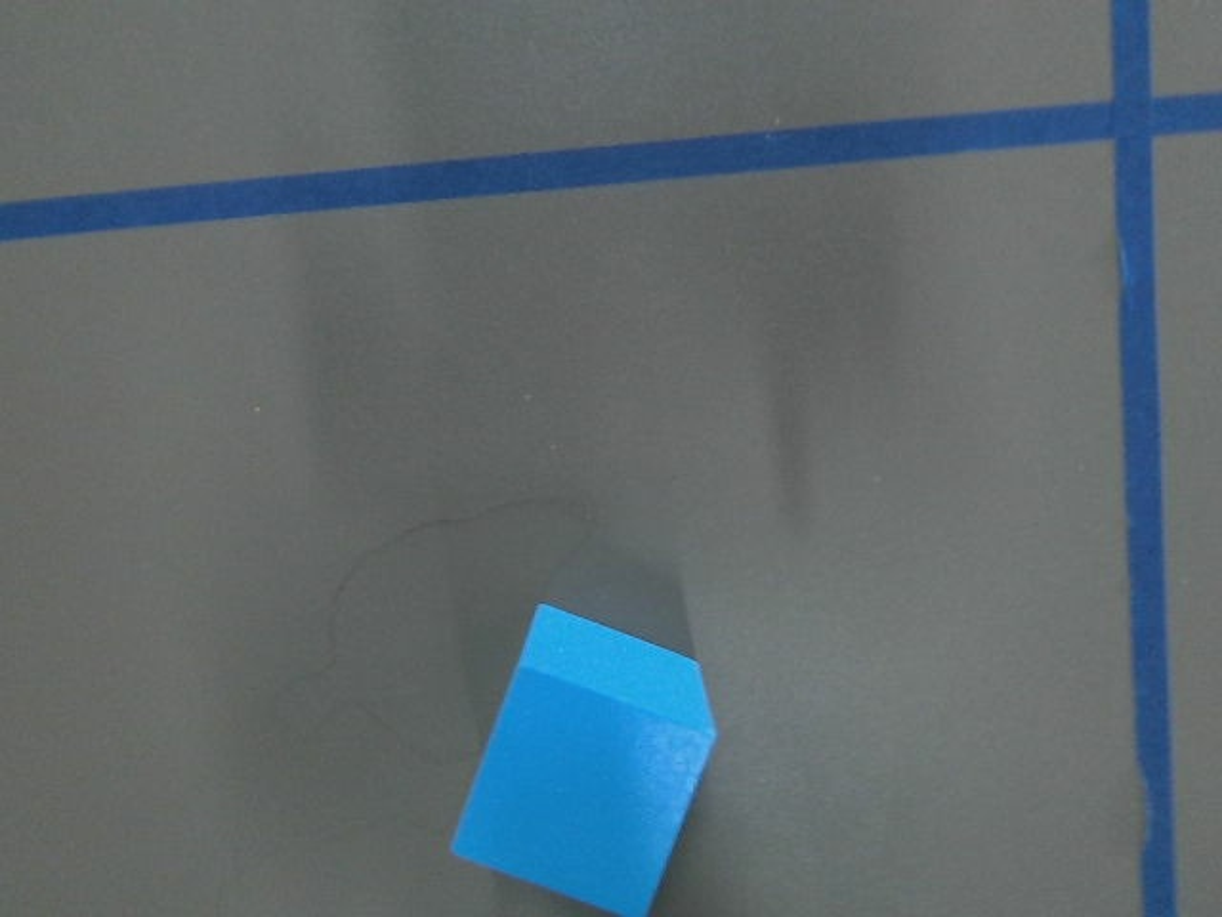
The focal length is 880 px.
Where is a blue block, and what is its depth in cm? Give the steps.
Position in the image: (604, 734)
Opposite edges: (495, 727), (690, 800)
Size in pixels = sqrt((690 - 495)^2 + (800 - 727)^2) = 208 px
Physical size ≈ 4.8 cm
Distance from the camera = focal length * physical size / size in pixels = 880 * 4.8 / 208 = 20.3 cm
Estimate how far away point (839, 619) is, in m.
0.25
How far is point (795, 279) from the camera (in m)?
0.24
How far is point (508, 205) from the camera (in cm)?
24.1
